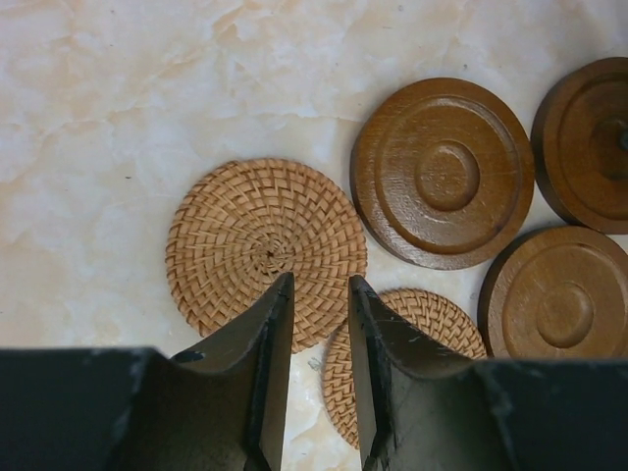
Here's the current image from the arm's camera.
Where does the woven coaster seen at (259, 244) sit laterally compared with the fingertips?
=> It comes to 3.3 centimeters left.
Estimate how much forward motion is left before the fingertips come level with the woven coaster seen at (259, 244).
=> Approx. 4.8 centimeters.
